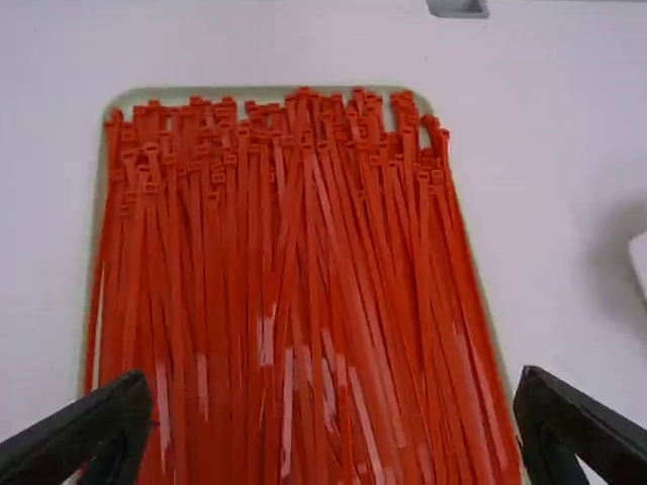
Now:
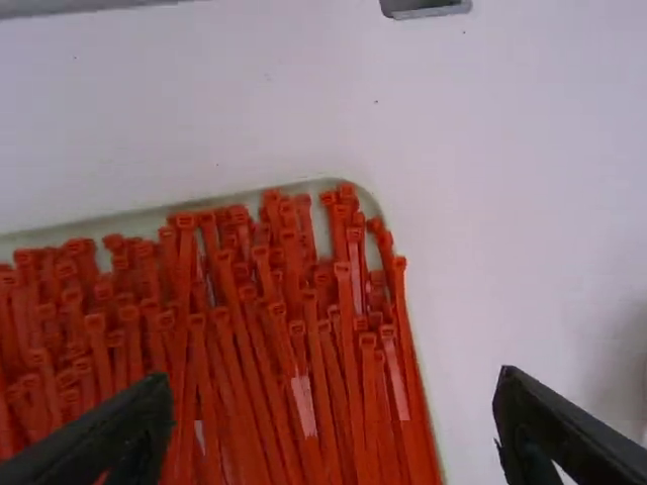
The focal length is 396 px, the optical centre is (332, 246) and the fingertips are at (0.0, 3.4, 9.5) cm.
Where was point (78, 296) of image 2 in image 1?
[229, 126]
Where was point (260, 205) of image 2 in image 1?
[350, 94]
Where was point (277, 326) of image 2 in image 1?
[361, 158]
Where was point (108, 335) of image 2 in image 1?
[250, 145]
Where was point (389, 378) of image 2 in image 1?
[438, 203]
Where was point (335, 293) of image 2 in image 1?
[399, 149]
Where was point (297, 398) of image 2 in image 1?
[372, 204]
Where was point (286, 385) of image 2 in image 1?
[365, 196]
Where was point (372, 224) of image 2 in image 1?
[424, 119]
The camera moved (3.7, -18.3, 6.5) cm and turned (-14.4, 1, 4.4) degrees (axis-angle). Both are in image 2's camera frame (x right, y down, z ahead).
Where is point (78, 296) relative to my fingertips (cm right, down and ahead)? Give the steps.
Match in image 1: (229, 126)
Lens distortion: small
With the camera's turn undone = (229, 126) rotated by (14.4, -1, -4.4) degrees = (195, 15)
Disparity in y = 15 - 296 = -281 px
Pixels from centre = 15 - 246 = -231 px
Depth = (focal length * move down - pixels from centre * move ahead) / disparity = (396 * (-18.3) - (-231) * 6.5) / (-281) = (-7246.8 - (-1501.5)) / (-281) = -5745.3 / (-281) = 20.4 cm
Right of the camera ≈ -13.2 cm
Down from the camera ≈ 2.6 cm
Offset = (right, down, depth) - fingertips = (-13.2, 2.6, 20.4) - (0.0, 3.4, 9.5) = (-13.2, -0.8, 10.9) cm
Between the fingers? no
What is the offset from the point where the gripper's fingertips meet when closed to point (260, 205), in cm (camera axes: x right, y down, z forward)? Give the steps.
Match in image 1: (350, 94)
Lens distortion: small
With the camera's turn undone = (350, 94) rotated by (14.4, -1, -4.4) degrees = (328, -36)
Disparity in y = -36 - 205 = -241 px
Pixels from centre = -36 - 246 = -282 px
Depth = (focal length * move down - pixels from centre * move ahead) / disparity = (396 * (-18.3) - (-282) * 6.5) / (-241) = (-7246.8 - (-1833)) / (-241) = -5413.8 / (-241) = 22.5 cm
Right of the camera = (x - centre x) * depth / focal length = (260 - 332) * 22.5 / 396 = -4.1 cm
Down from the camera = (y - centre y) * depth / focal length = (205 - 246) * 22.5 / 396 = -2.3 cm
Offset = (right, down, depth) - fingertips = (-4.1, -2.3, 22.5) - (0.0, 3.4, 9.5) = (-4.1, -5.7, 13.0) cm
Between the fingers? no
